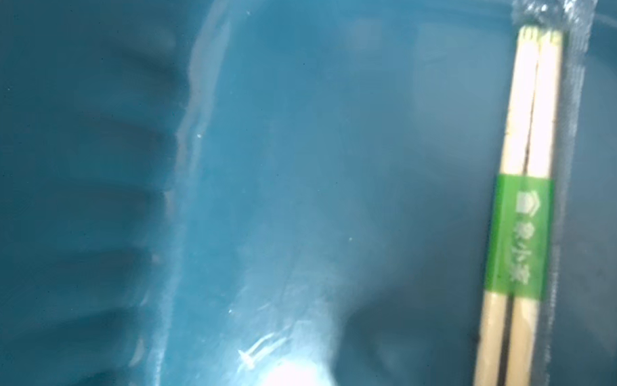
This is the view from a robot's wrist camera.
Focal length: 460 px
**Question:** how far away is the point at 594,351 from the point at 580,11
(Unit: m) Answer in JSON.
**Answer:** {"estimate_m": 0.075}

**Question:** distance from the point at 605,305 to the point at 566,305? (Unit: m) Answer in JSON.
**Answer:** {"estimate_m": 0.009}

**Question:** I want to know how far the point at 603,103 is from the camera. (Unit: m) Answer in JSON.
**Answer:** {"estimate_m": 0.096}

**Question:** What's the depth of the point at 415,220 in this frame? (Unit: m) Answer in JSON.
**Answer:** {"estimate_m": 0.111}

**Question:** How far back from the lens is the point at 580,11? (Unit: m) Answer in JSON.
**Answer:** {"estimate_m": 0.098}

**Question:** depth of the point at 566,305
(Unit: m) Answer in JSON.
**Answer:** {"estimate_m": 0.097}

**Question:** i need the depth for the point at 594,351
(Unit: m) Answer in JSON.
**Answer:** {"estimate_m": 0.095}

